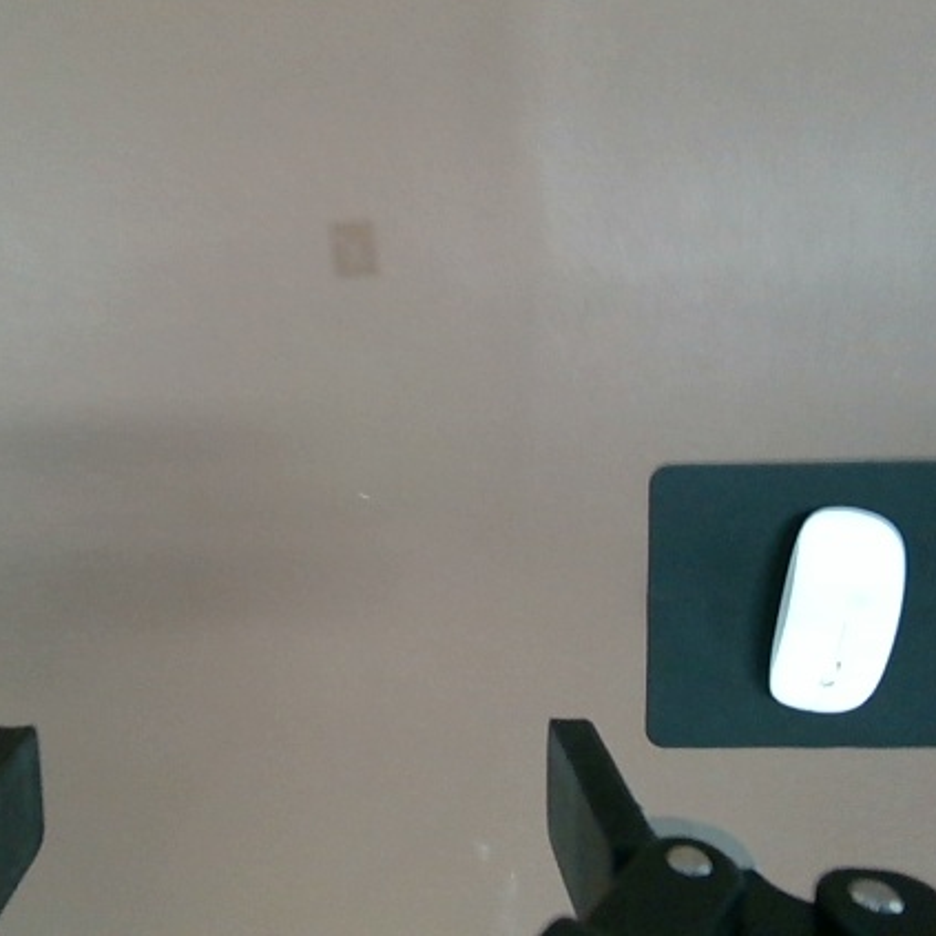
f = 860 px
[request] Looking down from my wrist, is the mouse at (844,591) off to my left? Reply YES or NO.
[reply] NO
[request] What is the forward (approach-axis) distance from the jaw tips to the mouse at (844,591) in cm? Roughly is fine. Tell me briefly.
[reply] Roughly 28 cm.
